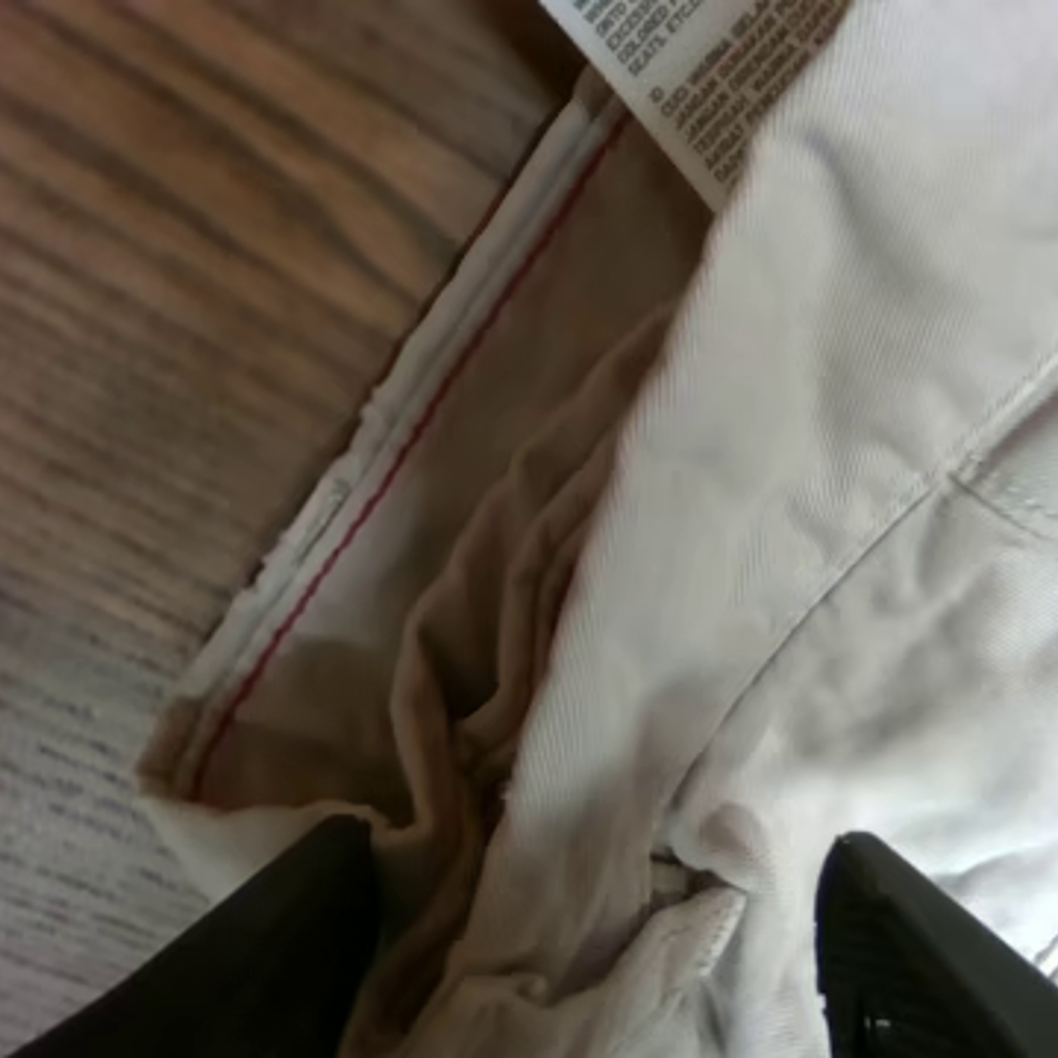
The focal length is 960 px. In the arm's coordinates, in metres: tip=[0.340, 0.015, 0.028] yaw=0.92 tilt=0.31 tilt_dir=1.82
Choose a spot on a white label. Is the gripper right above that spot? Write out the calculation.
White label: pixel (700, 60)
Going straight down, the gripper lands at: (575, 795)
Error right in the picture ≈ 0.018 m
Error up in the picture ≈ 0.084 m
Picture right, in the arm's axes = (cos(yaw), sin(yaw)) = (cos(0.92), sin(0.92)) = (0.606, 0.796)
Picture up, in the arm's axes = (-sin(yaw), cos(yaw)) = (-0.796, 0.606)
Move = error right × picture right + error up × picture up = 0.018 × (0.606, 0.796) + 0.084 × (-0.796, 0.606) = (-0.056, 0.065) m
Target = tip + move = (0.340, 0.015) + (-0.056, 0.065) = (0.284, 0.080) m
Distance to move = √((-0.056)² + 0.065²) = 0.086 m
Lined up (within 0.02 m)? 0.086 ≥ 0.02, so no
